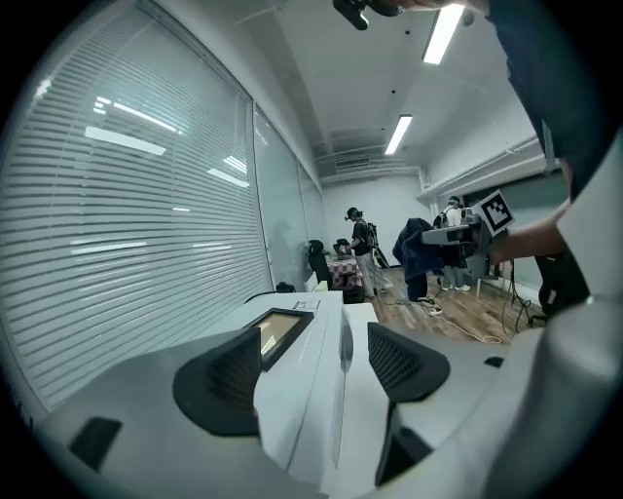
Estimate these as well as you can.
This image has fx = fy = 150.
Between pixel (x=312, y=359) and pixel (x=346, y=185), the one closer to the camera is pixel (x=312, y=359).
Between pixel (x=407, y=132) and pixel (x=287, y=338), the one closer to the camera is pixel (x=287, y=338).
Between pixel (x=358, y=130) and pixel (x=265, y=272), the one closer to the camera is pixel (x=265, y=272).
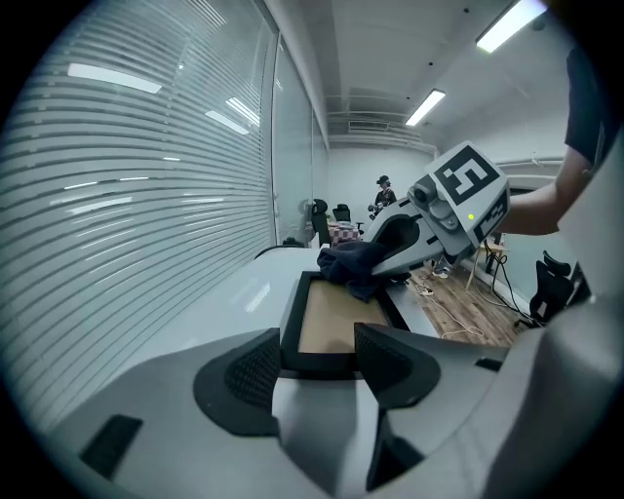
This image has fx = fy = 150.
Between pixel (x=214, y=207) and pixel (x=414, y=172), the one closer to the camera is pixel (x=214, y=207).
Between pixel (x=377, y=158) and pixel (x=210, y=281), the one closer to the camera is pixel (x=210, y=281).
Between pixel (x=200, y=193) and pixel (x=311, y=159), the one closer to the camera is pixel (x=200, y=193).
